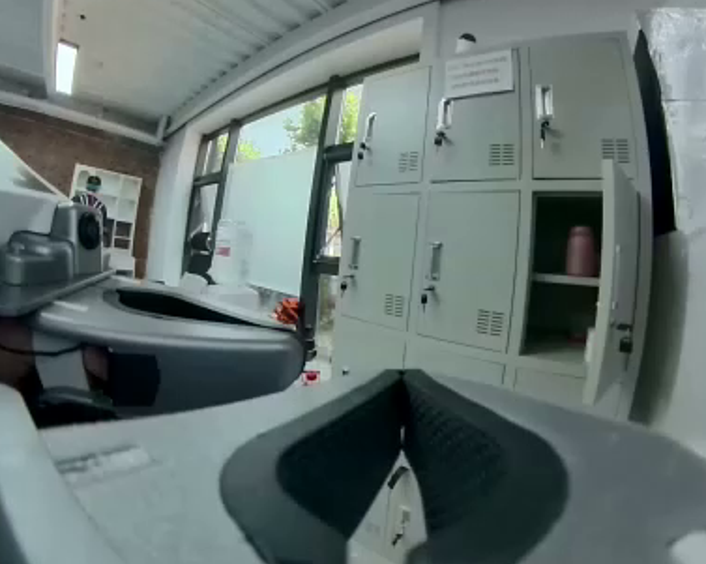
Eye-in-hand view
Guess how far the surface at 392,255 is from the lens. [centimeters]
86.1 cm.
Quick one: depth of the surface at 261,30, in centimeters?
187.5 cm.
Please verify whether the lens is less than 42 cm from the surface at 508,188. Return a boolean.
False
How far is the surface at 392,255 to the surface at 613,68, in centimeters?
83.7 cm.
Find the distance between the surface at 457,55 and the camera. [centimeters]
67.6 cm.
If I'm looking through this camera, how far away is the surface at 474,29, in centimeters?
102.4 cm.
